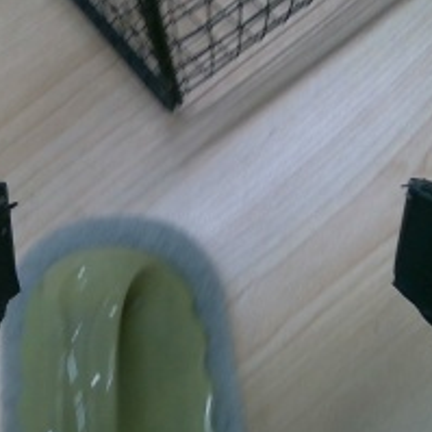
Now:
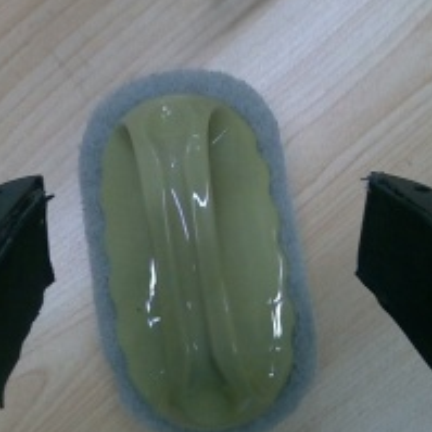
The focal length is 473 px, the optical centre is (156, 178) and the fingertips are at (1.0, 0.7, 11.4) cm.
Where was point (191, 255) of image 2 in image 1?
out of view
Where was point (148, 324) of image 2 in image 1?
out of view
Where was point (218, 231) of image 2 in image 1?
[120, 415]
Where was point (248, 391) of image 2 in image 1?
out of view
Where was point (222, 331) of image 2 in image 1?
out of view
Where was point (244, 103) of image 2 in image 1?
[184, 255]
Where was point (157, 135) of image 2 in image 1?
[67, 305]
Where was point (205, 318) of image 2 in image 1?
out of view
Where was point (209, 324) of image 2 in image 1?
out of view
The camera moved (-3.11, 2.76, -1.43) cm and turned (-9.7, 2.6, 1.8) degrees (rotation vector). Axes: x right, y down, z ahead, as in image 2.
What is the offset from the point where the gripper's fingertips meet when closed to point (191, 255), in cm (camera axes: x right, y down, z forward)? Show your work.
Match in image 1: out of view, so can't triangulate
Depth by eye ≈ 15.2 cm
Right of the camera = (x - centre x) × depth / focal length = (191 - 156) × 15.2 / 473 = 1.1 cm
Down from the camera = (y - centre y) × depth / focal length = (255 - 178) × 15.2 / 473 = 2.5 cm
From the fingertips = (right, down, depth) - fingertips = (1.1, 2.5, 15.2) - (1.0, 0.7, 11.4) = (0.1, 1.8, 3.8) cm
Would closing now pinch that exact spot? no
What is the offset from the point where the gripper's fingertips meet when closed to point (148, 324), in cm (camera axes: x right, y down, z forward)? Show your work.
Match in image 1: out of view, so can't triangulate
Depth by eye ≈ 15.7 cm
Right of the camera = (x - centre x) × depth / focal length = (148 - 156) × 15.7 / 473 = -0.3 cm
Down from the camera = (y - centre y) × depth / focal length = (324 - 178) × 15.7 / 473 = 4.8 cm
From the fingertips = (right, down, depth) - fingertips = (-0.3, 4.8, 15.7) - (1.0, 0.7, 11.4) = (-1.3, 4.1, 4.3) cm
Would closing now pinch that exact spot? no
